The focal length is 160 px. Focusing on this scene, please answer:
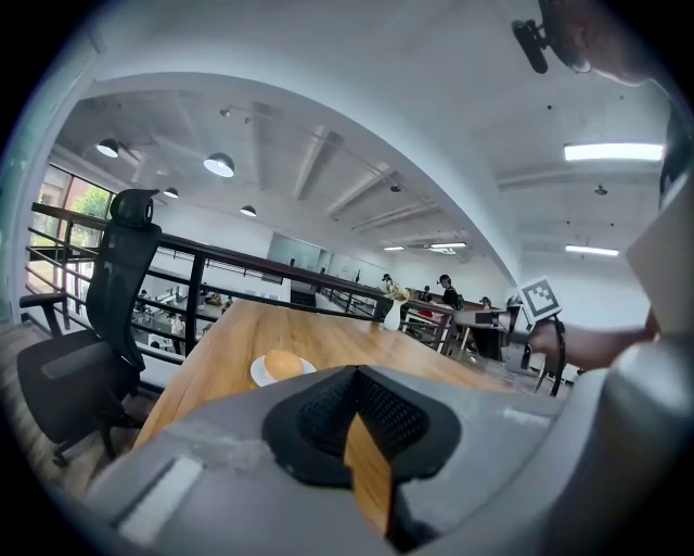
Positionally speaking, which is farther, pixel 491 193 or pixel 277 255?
pixel 277 255

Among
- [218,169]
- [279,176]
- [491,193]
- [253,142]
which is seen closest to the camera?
[218,169]

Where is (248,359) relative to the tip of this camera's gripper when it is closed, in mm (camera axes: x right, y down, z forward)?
(-251, 140, 226)

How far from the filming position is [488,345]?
24.8 cm

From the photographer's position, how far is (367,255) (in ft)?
20.475

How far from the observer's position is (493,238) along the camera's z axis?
6.969 ft

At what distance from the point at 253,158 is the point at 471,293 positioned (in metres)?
7.359

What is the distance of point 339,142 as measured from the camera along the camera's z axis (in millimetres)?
2650

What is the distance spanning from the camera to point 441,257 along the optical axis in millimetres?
5186

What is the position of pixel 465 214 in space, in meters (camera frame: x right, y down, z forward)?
(1.382, -0.781, 1.636)

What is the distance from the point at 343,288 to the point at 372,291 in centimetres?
22.6

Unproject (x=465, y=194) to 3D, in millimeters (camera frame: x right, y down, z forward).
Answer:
(1457, -1069, 1667)

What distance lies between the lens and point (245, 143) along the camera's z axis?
285.0 centimetres

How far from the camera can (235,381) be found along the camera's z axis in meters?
0.253

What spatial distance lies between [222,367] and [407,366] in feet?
1.864

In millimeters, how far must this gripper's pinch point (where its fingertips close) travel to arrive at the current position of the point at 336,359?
419

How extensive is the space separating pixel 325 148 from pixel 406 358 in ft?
13.239

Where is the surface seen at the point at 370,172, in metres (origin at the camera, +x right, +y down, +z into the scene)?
(0.485, -2.531, 3.418)

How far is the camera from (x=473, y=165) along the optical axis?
1791mm

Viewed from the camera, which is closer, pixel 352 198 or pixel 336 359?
pixel 336 359

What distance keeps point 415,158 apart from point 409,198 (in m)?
2.874

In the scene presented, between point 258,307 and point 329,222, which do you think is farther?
point 329,222

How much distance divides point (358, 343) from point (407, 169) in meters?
1.540

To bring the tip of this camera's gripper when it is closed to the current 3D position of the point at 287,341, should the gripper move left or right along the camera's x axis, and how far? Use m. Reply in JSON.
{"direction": "left", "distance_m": 0.210}

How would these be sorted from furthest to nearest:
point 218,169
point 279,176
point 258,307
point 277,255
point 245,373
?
point 277,255, point 279,176, point 218,169, point 258,307, point 245,373

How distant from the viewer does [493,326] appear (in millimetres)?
216

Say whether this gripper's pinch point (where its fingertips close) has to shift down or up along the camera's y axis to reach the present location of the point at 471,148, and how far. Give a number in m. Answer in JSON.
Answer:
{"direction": "up", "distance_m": 1.961}
